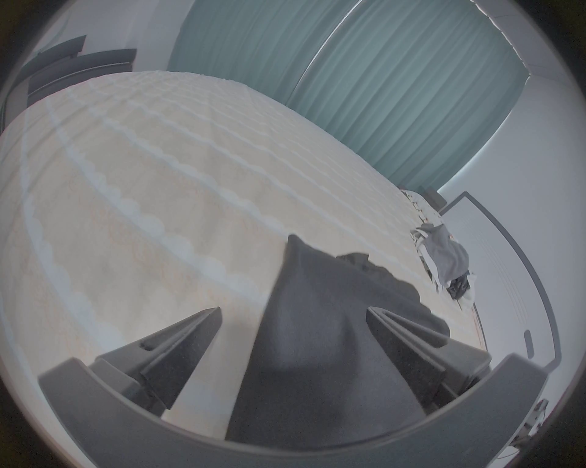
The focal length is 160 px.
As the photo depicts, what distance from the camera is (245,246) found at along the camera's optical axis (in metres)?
0.133

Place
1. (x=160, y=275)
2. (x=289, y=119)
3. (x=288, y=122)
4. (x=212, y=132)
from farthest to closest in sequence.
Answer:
(x=289, y=119), (x=288, y=122), (x=212, y=132), (x=160, y=275)

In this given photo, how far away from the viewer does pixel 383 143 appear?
1.187 meters

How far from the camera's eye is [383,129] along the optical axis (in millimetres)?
1113

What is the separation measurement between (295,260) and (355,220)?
0.616 ft

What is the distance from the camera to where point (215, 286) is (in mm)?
100

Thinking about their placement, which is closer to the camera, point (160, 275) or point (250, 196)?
point (160, 275)

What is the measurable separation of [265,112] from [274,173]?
0.431 meters

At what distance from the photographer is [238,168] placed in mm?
195

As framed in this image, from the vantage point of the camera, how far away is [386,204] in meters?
0.497

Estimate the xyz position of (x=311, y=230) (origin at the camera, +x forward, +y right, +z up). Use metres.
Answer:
(0.193, 0.023, 0.004)

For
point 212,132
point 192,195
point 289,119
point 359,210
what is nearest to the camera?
point 192,195

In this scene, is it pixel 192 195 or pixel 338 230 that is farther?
pixel 338 230

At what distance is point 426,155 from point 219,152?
1.766 metres

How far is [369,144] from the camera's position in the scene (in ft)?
4.061

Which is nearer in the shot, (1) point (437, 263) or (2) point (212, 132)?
(2) point (212, 132)

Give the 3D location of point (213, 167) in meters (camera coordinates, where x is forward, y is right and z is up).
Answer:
(0.172, -0.096, 0.082)

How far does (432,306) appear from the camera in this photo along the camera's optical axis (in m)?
0.254

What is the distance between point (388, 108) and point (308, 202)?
4.887 feet

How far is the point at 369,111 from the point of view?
3.443 ft

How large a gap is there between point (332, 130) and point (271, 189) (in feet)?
4.663

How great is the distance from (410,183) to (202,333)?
1.884 metres

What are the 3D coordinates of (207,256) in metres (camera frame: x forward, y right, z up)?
(0.110, -0.064, -0.017)
